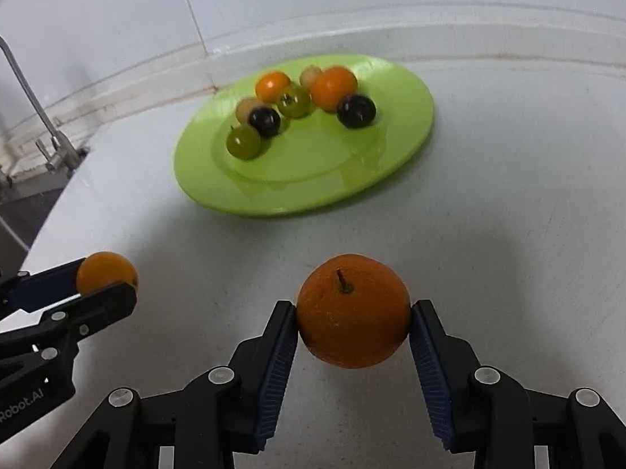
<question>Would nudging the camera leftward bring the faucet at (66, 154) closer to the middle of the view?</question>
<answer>Yes</answer>
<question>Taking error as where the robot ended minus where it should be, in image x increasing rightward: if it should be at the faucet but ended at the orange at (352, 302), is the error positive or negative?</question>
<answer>Positive</answer>
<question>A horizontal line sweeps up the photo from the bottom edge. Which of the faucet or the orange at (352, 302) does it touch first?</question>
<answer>The orange</answer>
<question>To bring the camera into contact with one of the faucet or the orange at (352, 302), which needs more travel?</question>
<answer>The faucet</answer>
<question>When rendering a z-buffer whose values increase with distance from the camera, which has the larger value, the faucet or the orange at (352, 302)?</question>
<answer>The faucet</answer>
